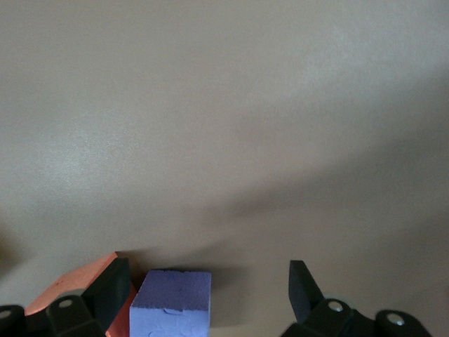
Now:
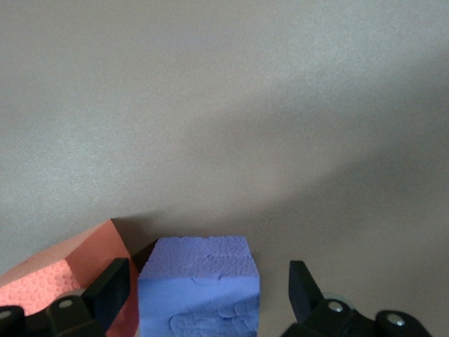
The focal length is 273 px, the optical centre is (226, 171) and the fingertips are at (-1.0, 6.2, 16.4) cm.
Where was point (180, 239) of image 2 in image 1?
[164, 272]
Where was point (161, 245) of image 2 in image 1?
[149, 277]
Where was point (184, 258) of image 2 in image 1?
[163, 291]
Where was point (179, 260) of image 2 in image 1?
[159, 292]
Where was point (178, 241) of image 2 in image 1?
[162, 274]
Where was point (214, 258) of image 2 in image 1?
[183, 292]
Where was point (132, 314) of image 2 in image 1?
[124, 333]
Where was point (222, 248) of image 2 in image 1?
[191, 283]
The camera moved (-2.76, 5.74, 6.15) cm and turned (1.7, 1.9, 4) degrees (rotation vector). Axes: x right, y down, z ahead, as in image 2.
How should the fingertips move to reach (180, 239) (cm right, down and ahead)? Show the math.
Match in image 1: (164, 272)
Lens distortion: small
Corrected for the turn = (164, 272) rotated by (-1.7, -1.9, -4) degrees = (161, 287)
Parallax in y = 287 - 239 = 48 px
Pixels from centre = 287 - 171 = 116 px
Depth = (focal length * move down - pixels from centre * move ahead) / parallax = (273 * 5.74 - 116 * 6.15) / 48 = (1567.02 - 713.4) / 48 = 853.62 / 48 = 17.8 cm
Right of the camera = (x - centre x) * depth / focal length = (180 - 226) * 17.8 / 273 = -3.0 cm
Down from the camera = (y - centre y) * depth / focal length = (239 - 171) * 17.8 / 273 = 4.4 cm
From the fingertips = (right, down, depth) - fingertips = (-3.0, 4.4, 17.8) - (-1.0, 6.2, 16.4) = (-2.0, -1.8, 1.4) cm
Is that point where the fingertips would close? no
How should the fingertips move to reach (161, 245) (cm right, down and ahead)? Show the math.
Match in image 1: (149, 277)
Lens distortion: small
Corrected for the turn = (149, 277) rotated by (-1.7, -1.9, -4) degrees = (146, 293)
Parallax in y = 293 - 245 = 48 px
Pixels from centre = 293 - 171 = 122 px
Depth = (focal length * move down - pixels from centre * move ahead) / parallax = (273 * 5.74 - 122 * 6.15) / 48 = (1567.02 - 750.3) / 48 = 816.72 / 48 = 17.0 cm
Right of the camera = (x - centre x) * depth / focal length = (161 - 226) * 17.0 / 273 = -4.0 cm
Down from the camera = (y - centre y) * depth / focal length = (245 - 171) * 17.0 / 273 = 4.6 cm
From the fingertips = (right, down, depth) - fingertips = (-4.0, 4.6, 17.0) - (-1.0, 6.2, 16.4) = (-3.0, -1.6, 0.6) cm
Is that point where the fingertips would close? maybe
